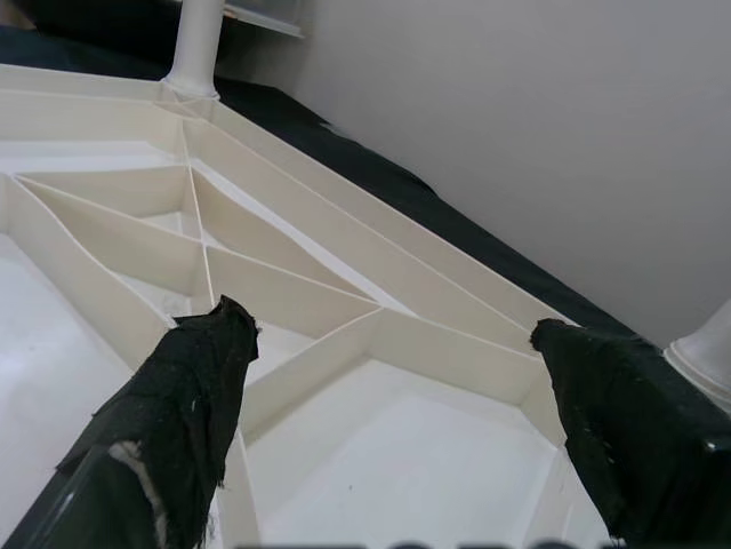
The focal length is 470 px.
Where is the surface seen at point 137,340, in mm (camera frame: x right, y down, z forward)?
(-87, 23, 177)

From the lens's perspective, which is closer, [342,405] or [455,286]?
[342,405]

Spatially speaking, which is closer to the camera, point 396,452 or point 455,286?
point 396,452

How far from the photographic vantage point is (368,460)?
198mm

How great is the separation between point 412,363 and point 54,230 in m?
0.184

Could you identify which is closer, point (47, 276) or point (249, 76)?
point (47, 276)

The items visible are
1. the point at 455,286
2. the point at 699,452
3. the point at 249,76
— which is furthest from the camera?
the point at 249,76

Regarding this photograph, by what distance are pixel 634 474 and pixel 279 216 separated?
0.308 metres

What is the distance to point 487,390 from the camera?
0.259 m

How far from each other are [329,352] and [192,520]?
156 millimetres

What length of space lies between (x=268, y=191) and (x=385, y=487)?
0.238 metres

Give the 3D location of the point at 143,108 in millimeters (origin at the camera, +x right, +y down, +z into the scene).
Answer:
(-176, -135, 362)

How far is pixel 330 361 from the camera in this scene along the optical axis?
228 millimetres

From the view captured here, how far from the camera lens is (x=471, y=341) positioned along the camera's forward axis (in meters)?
0.250

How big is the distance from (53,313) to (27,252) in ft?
0.134

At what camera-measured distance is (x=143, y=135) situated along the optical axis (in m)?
0.364

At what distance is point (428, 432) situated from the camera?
0.224m

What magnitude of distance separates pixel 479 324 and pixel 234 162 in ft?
0.737

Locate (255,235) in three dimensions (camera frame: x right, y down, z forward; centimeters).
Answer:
(-7.2, -2.9, 30.1)

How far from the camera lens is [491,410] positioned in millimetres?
254

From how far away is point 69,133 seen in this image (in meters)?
0.325

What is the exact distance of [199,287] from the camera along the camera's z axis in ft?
0.741

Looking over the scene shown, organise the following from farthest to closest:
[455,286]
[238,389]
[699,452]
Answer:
[455,286] → [238,389] → [699,452]
